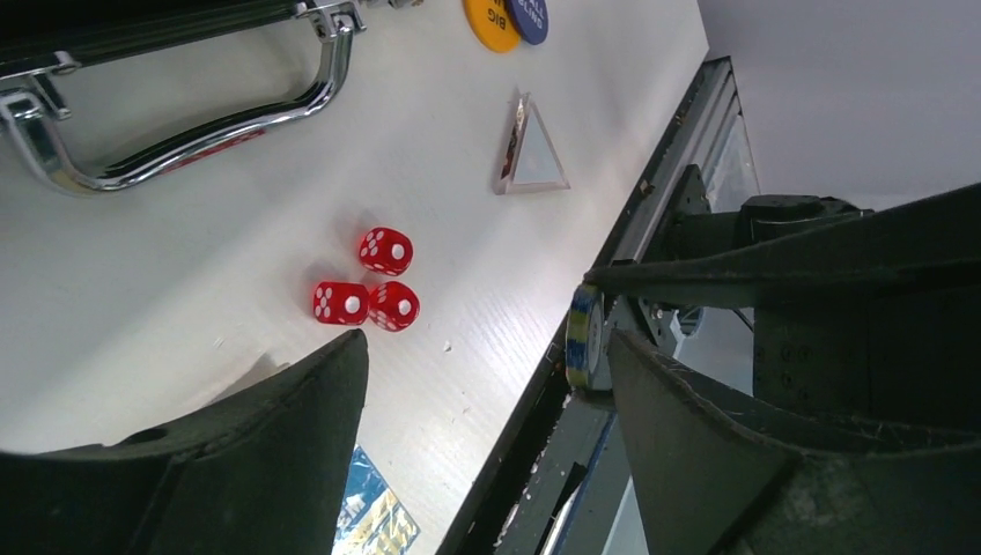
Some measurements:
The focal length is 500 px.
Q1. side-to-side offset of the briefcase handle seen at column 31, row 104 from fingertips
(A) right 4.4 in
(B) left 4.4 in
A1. B

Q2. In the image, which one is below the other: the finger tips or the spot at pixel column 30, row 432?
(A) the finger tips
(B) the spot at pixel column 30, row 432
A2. B

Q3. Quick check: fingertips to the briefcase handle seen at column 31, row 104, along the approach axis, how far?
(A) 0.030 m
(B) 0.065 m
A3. A

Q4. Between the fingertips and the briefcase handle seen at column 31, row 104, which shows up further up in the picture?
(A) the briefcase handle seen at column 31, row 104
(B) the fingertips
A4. A

